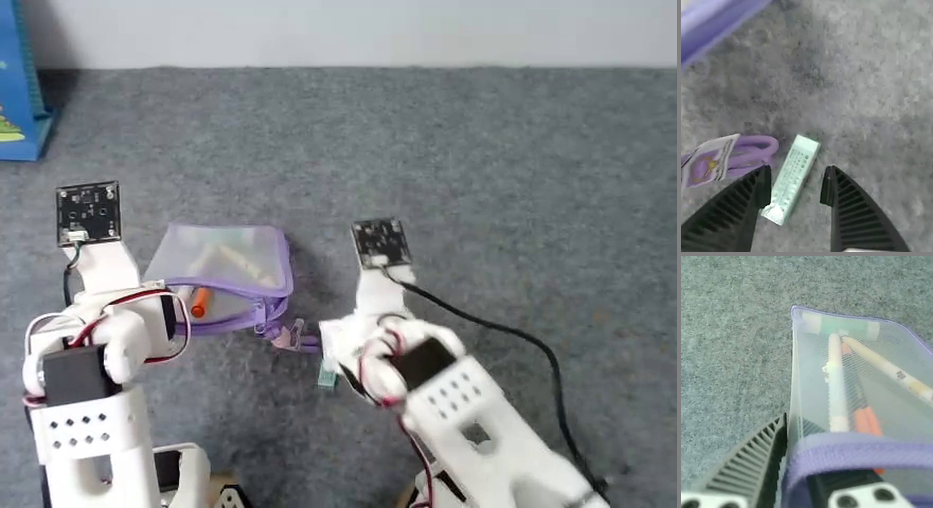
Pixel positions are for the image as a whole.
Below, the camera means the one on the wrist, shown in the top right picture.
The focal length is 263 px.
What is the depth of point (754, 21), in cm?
20.7
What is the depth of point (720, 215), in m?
0.09
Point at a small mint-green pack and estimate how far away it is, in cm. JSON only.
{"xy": [792, 178], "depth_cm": 17.1}
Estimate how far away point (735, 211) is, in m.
0.10
